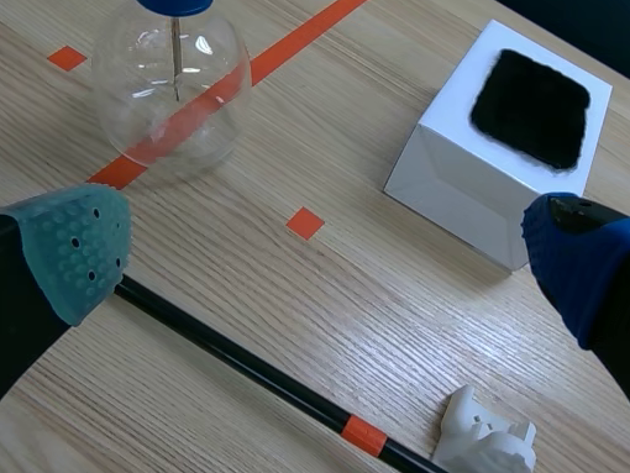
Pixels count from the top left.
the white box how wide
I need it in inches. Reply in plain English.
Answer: Best guess: 4.4 in.
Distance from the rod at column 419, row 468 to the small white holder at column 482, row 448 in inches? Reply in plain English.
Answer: It's about 1.3 in.
